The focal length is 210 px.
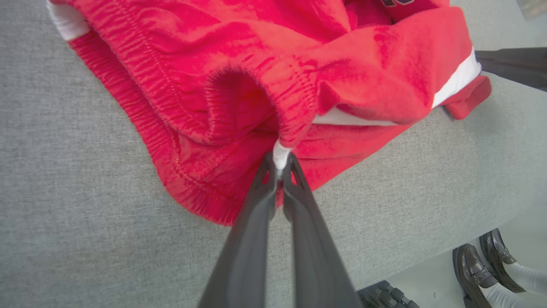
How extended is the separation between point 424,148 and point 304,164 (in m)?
0.142

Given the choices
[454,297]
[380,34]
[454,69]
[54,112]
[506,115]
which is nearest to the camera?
[54,112]

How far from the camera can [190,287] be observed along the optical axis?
0.129 meters

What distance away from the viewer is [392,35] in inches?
5.46

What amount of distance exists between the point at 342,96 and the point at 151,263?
139 mm

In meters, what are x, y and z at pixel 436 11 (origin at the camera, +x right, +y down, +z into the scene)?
(0.116, -0.096, 0.142)

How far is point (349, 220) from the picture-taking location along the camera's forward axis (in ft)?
0.551

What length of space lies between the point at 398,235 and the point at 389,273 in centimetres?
4.1

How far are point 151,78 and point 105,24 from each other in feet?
0.091

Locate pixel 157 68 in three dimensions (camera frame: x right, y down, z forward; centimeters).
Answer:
(-5.9, -4.0, 10.5)

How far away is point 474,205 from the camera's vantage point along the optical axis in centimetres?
23.6

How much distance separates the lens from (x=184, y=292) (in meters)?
0.128

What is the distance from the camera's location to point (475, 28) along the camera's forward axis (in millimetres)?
268

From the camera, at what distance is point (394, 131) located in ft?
0.543

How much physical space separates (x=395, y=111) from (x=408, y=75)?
41 millimetres

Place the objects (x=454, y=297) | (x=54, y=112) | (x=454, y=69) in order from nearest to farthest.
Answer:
(x=54, y=112), (x=454, y=69), (x=454, y=297)

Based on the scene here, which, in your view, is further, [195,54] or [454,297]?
[454,297]

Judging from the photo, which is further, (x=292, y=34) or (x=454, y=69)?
(x=454, y=69)

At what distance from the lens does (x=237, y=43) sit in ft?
0.403

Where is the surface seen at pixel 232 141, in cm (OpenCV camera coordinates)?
(-2.3, -0.3, 11.7)

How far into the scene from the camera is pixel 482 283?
2.084 ft

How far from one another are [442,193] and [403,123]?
142mm

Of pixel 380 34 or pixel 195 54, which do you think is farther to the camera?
pixel 380 34
